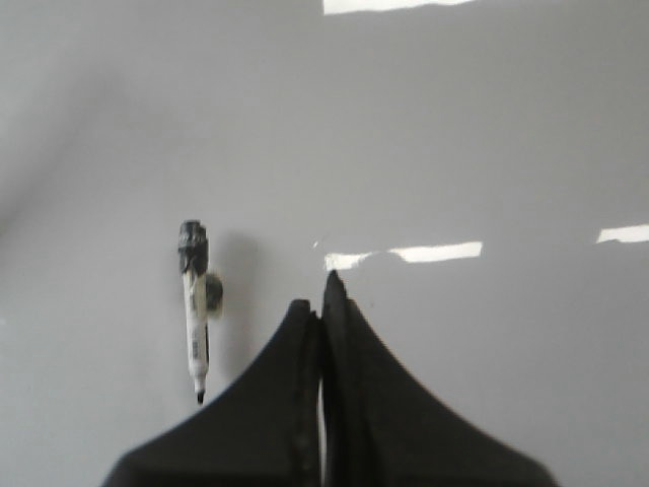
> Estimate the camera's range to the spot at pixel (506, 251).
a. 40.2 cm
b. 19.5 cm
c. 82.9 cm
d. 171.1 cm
a
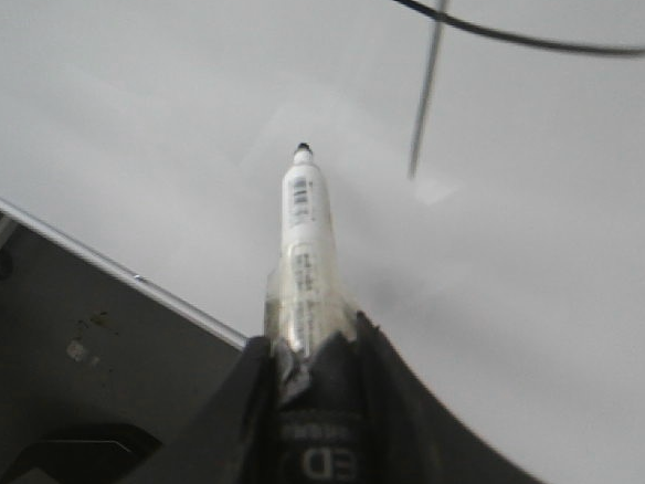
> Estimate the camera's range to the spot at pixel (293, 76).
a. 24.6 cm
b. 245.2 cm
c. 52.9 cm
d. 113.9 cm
a
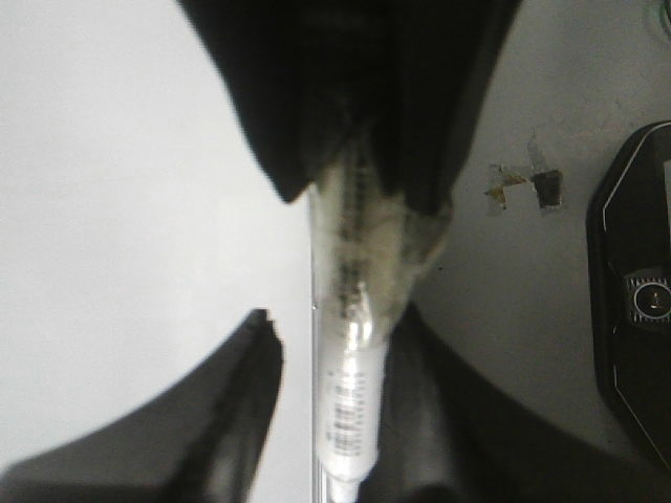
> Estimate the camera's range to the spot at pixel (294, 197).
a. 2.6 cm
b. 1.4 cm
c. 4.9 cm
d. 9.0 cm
d
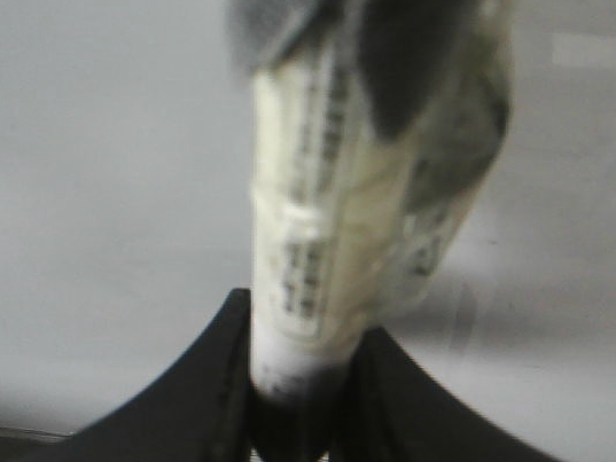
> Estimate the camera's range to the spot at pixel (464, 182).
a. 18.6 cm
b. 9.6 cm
b
